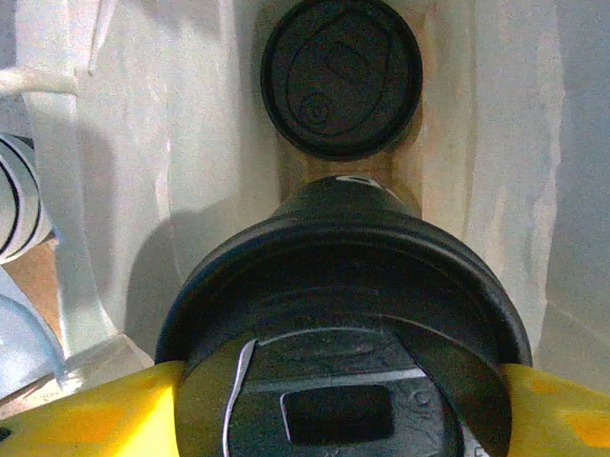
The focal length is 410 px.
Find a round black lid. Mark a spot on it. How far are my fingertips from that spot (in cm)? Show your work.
Where the fingertips would meet: pixel (342, 388), depth: about 9.3 cm
Round black lid: pixel (342, 59), depth: about 21.1 cm
Ahead = object depth - fingertip depth = 21.1 - 9.3 = 11.8 cm
Right of the fingertips: about 0.2 cm
Down from the fingertips: about -12.7 cm
Total distance = sqrt(ahead^2 + right^2 + down^2) = sqrt(11.8^2 + 0.2^2 + (-12.7)^2) = 17.3 cm
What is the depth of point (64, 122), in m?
0.096
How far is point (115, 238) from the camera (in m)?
0.120
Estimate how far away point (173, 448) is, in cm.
8.3
